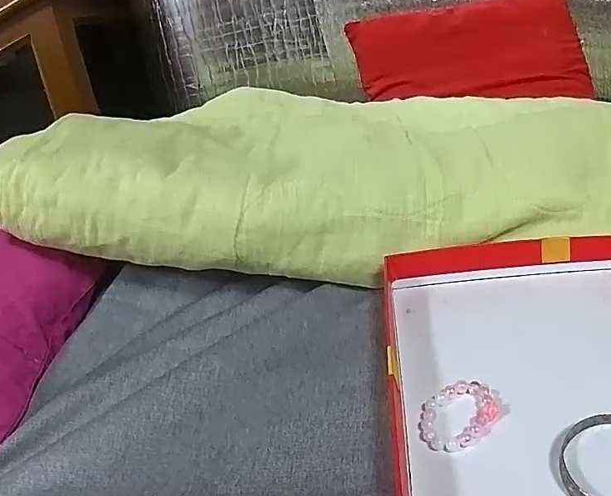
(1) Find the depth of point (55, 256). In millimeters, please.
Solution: 459 millimeters
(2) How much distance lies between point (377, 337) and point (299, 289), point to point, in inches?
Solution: 3.9 inches
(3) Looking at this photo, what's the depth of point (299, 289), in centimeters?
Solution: 43.3 centimeters
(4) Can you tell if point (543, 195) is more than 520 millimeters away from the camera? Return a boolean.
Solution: false
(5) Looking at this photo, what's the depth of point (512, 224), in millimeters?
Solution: 403 millimeters
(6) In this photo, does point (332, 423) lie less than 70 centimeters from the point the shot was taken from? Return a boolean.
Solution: true
